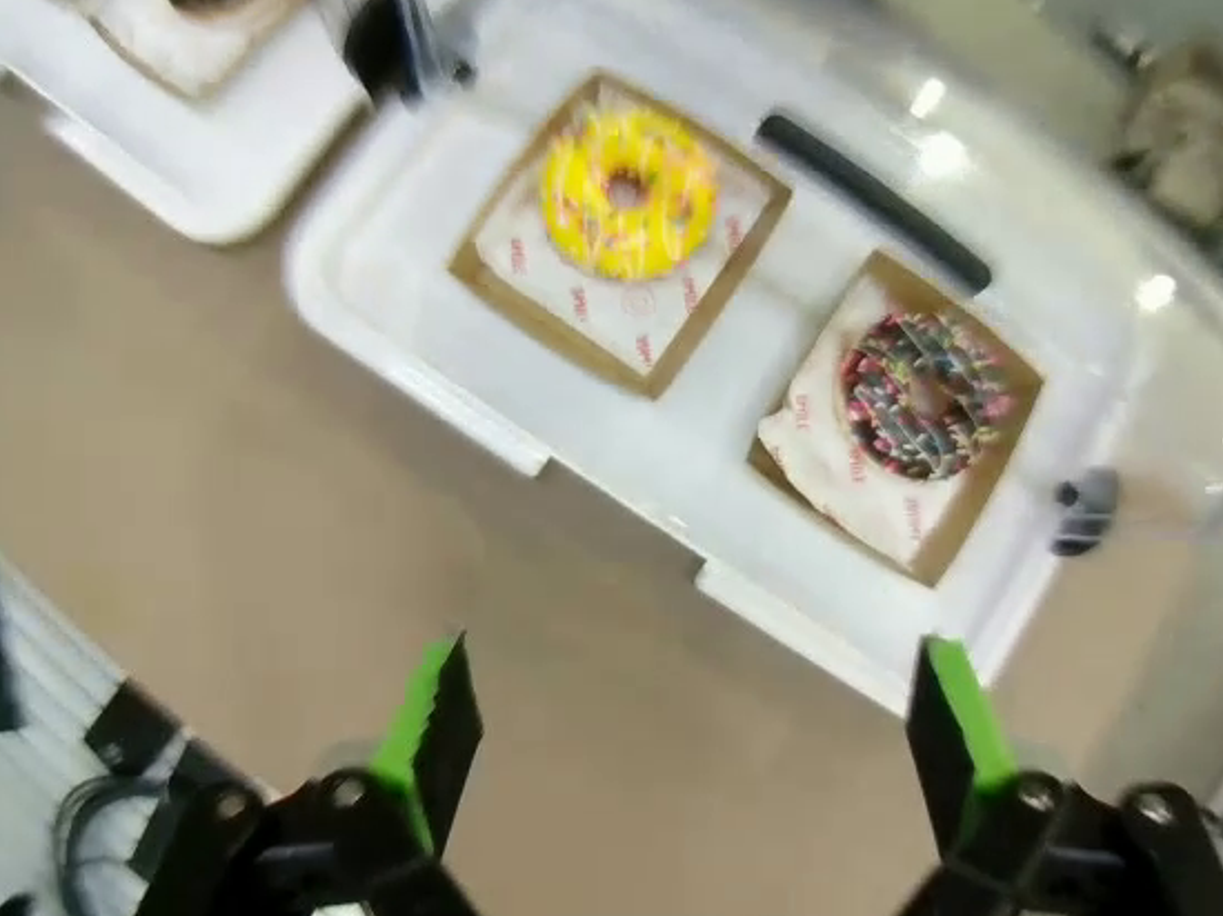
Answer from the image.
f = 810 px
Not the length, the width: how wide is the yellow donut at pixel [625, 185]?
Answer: About 9.2 cm, judging by the image.
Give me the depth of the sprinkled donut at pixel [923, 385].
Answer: 42.5 cm, roughly.
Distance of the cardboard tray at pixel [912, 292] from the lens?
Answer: 43.5 cm or so.
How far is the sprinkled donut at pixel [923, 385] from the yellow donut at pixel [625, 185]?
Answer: I get 19.4 cm.
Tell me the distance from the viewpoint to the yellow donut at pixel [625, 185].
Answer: Estimated at 41.7 cm.
